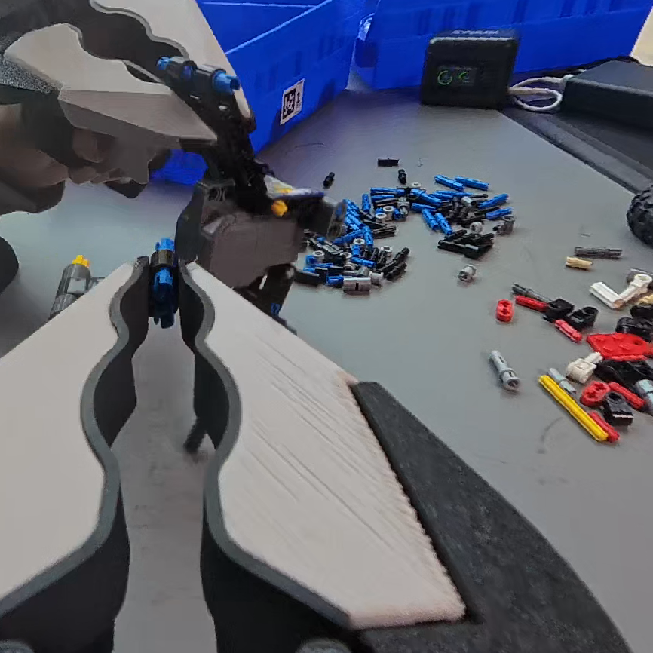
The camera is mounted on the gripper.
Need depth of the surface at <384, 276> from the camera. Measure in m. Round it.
0.39 meters, roughly.

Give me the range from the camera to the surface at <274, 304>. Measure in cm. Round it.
It's roughly 25 centimeters from the lens.

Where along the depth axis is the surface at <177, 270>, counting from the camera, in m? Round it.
Around 0.13 meters.

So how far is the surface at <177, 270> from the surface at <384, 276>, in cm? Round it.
Best guess: 26 centimeters.

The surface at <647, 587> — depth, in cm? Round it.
It's about 25 centimeters away.

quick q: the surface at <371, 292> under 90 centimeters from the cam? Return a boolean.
true

